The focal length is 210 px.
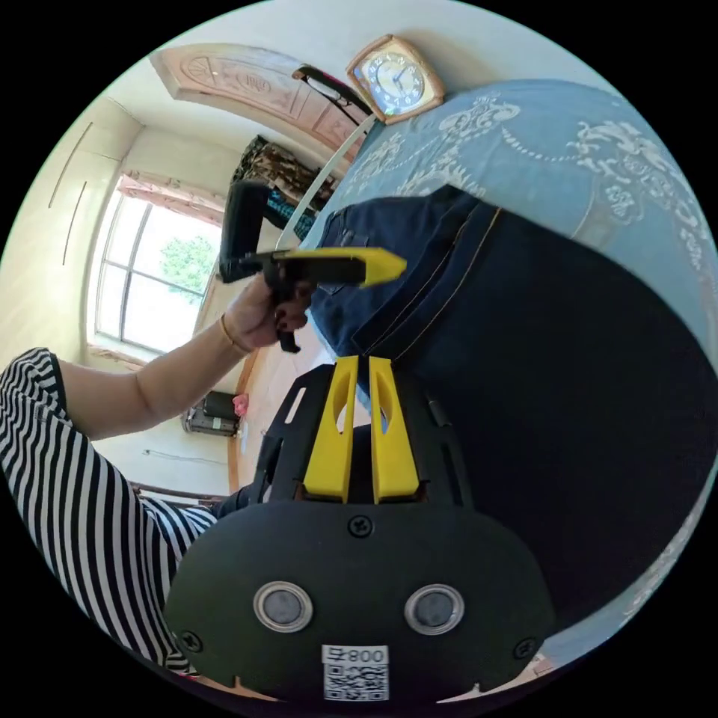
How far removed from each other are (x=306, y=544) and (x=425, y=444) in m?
0.051

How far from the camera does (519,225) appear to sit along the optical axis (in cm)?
14.8

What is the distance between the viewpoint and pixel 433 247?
0.685ft

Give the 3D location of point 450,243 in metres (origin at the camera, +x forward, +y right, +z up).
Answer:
(0.199, 0.097, 0.133)

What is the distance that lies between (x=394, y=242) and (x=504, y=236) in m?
0.163

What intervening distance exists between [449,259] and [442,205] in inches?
3.65

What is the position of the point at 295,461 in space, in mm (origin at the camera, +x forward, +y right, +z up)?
(65, -23, -33)

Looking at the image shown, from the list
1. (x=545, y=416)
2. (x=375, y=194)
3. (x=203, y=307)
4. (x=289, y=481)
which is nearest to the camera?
(x=289, y=481)

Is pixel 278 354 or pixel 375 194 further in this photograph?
pixel 278 354

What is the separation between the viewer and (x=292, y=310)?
0.197 metres

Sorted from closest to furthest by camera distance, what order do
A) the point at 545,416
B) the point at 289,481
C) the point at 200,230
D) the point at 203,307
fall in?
the point at 289,481
the point at 545,416
the point at 200,230
the point at 203,307

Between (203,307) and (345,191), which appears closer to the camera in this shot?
(345,191)

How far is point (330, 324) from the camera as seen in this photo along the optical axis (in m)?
0.346

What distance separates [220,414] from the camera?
2733 millimetres

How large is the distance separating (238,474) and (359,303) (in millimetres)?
3324

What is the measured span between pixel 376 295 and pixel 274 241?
8.509ft

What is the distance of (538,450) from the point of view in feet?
0.369

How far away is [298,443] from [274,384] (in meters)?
2.275

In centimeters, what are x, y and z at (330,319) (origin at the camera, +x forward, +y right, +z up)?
(35.0, -5.4, 7.5)

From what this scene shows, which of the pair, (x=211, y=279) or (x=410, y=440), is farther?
(x=211, y=279)

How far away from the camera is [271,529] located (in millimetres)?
41

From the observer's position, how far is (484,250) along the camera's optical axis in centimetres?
17.2

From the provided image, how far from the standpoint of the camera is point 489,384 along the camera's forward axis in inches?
6.01
